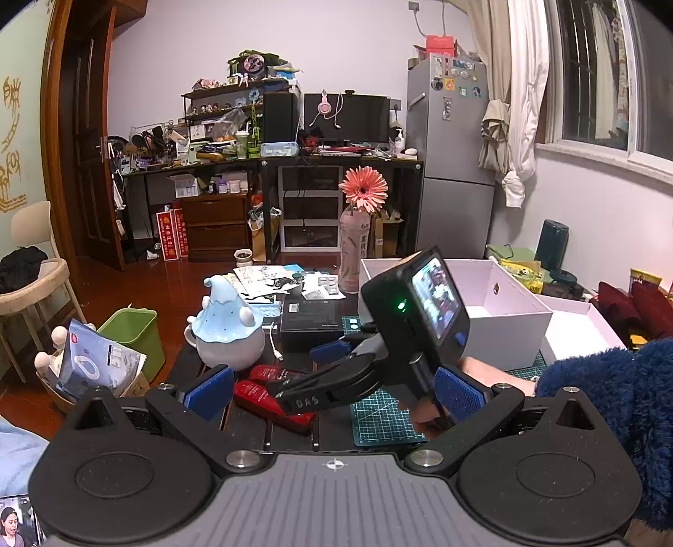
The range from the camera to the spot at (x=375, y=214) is 1.89 metres.
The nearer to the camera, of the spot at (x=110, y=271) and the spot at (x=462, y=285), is the spot at (x=462, y=285).
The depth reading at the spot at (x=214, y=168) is 1.88 metres.
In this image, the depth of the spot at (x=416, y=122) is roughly 1.75 metres.
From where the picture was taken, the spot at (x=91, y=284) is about 1.75 metres away.
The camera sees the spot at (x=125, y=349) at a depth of 0.78 metres.
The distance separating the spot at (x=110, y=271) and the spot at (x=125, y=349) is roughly 1.62 metres.
